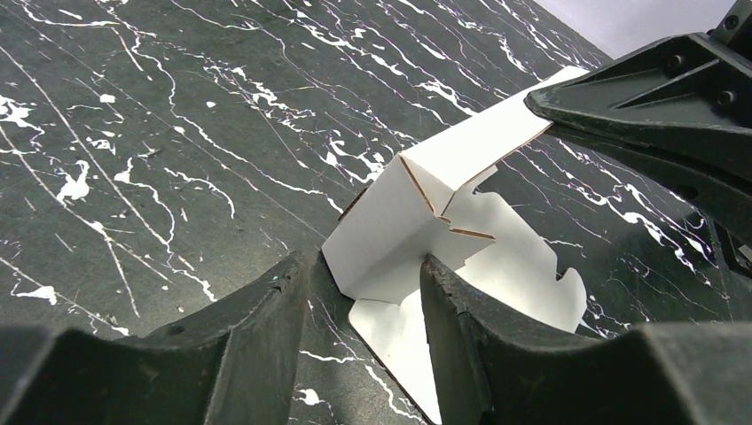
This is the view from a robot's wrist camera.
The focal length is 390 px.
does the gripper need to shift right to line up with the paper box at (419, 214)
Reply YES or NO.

YES

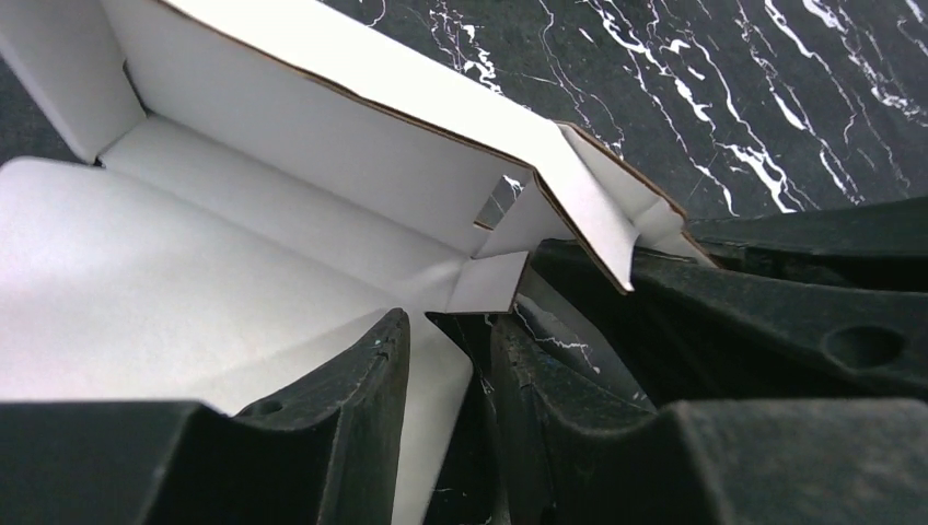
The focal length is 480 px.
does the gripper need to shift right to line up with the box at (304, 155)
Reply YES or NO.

NO

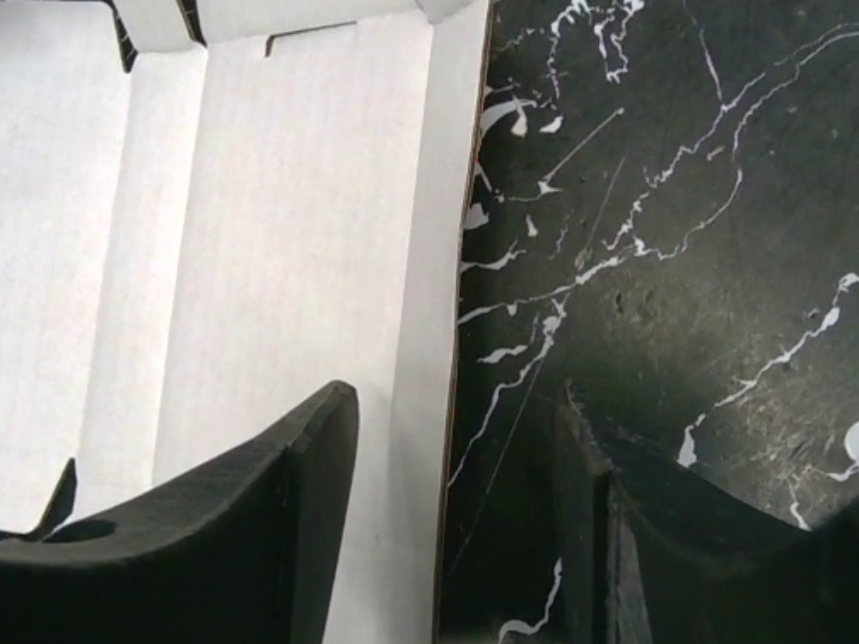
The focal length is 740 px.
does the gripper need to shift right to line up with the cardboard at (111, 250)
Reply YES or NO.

NO

